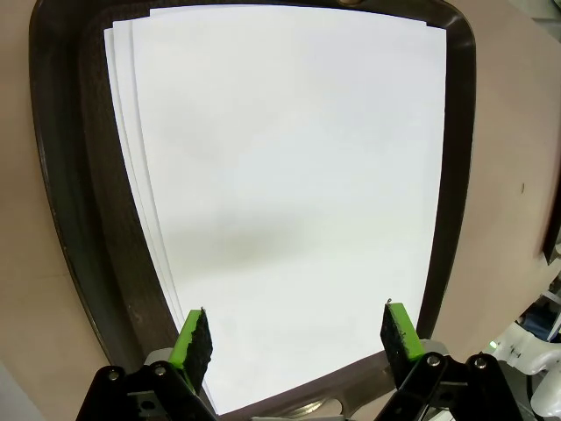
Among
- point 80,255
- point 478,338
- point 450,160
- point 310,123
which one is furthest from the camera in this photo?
point 478,338

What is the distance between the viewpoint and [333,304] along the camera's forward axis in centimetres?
25.2

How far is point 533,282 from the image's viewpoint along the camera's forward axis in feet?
1.835

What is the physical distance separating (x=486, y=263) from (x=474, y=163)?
0.173 metres

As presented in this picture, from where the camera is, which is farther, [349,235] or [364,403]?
[364,403]

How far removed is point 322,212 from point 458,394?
0.485ft

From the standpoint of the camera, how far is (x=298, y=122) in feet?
0.595

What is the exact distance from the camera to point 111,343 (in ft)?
0.549

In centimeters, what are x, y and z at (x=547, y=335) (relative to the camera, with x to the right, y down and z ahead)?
(214.7, 90.7, 181.0)

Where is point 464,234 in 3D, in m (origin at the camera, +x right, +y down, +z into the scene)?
(0.203, 0.012, 0.316)

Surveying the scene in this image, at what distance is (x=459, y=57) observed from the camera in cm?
20.0

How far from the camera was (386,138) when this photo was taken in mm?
212

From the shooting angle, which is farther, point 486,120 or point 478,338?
point 478,338

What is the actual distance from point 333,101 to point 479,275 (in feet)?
1.114

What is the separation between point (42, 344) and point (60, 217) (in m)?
0.102

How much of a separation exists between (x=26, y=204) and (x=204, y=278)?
0.117 m

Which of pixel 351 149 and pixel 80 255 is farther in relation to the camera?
pixel 351 149

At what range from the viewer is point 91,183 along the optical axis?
143mm

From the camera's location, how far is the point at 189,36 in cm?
13.7

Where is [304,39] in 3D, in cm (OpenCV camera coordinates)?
(1.2, -10.8, 16.3)

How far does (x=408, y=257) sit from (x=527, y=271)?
44.3 cm

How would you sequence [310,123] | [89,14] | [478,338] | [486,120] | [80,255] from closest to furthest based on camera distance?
1. [89,14]
2. [80,255]
3. [310,123]
4. [486,120]
5. [478,338]

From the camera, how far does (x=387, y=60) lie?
0.621 feet
